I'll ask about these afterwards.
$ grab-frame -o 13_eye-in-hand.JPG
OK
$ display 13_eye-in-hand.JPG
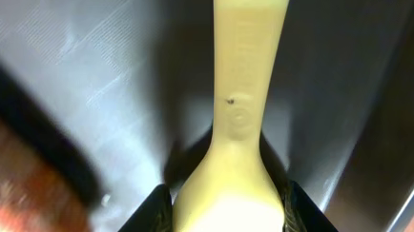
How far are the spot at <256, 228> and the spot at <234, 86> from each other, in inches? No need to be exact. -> It's about 2 in.
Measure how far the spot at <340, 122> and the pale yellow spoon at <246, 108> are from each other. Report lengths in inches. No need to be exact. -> They're about 1 in apart.
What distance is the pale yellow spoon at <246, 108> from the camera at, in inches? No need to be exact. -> 3 in, roughly.
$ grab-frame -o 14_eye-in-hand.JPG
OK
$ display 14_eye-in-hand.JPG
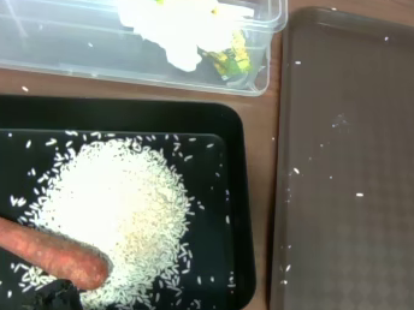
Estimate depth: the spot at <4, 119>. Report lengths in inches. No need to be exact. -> I'd say 15 in.
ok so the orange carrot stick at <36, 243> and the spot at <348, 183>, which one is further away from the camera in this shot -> The spot at <348, 183> is further.
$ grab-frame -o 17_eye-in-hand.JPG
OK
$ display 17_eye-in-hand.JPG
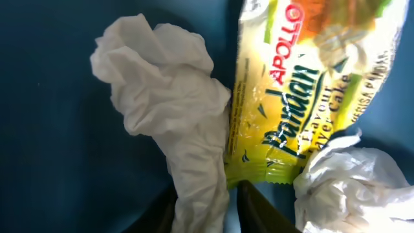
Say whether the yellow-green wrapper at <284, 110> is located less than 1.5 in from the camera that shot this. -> no
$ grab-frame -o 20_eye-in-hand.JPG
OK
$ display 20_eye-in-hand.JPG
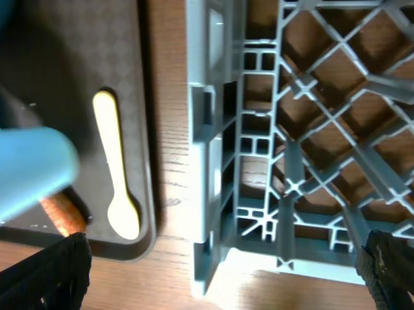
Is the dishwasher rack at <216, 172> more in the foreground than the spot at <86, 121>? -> yes
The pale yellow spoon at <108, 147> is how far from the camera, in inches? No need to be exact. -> The camera is 11 in from the pale yellow spoon at <108, 147>.
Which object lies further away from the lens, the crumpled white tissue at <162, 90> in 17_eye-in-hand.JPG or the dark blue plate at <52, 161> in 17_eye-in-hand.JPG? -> That would be the dark blue plate.
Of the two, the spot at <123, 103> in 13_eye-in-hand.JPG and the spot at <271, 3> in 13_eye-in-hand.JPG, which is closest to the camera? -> The spot at <271, 3> in 13_eye-in-hand.JPG, by the look of it.
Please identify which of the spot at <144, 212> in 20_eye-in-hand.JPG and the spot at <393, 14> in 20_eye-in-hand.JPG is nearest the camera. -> That would be the spot at <393, 14> in 20_eye-in-hand.JPG.
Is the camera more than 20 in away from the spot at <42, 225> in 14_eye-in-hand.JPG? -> no
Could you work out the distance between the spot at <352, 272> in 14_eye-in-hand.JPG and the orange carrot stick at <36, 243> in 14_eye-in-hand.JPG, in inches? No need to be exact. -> The distance is about 10 in.
